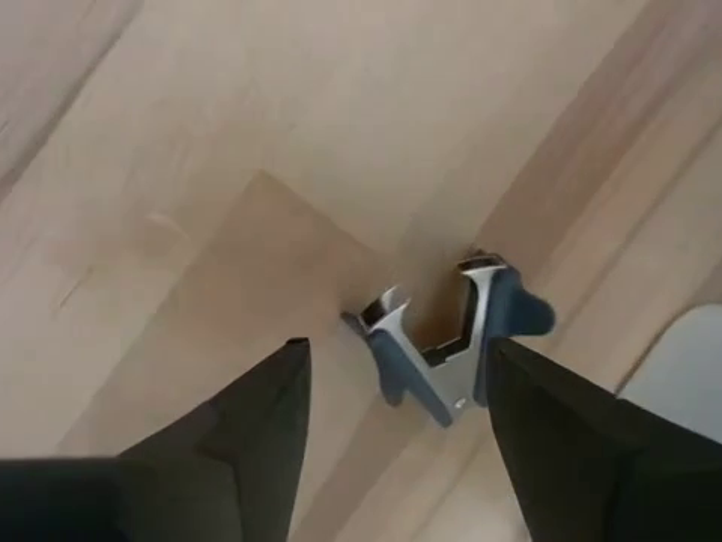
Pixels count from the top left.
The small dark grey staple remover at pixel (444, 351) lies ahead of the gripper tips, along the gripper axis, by 35 millimetres.
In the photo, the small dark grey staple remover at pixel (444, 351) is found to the right of the gripper.
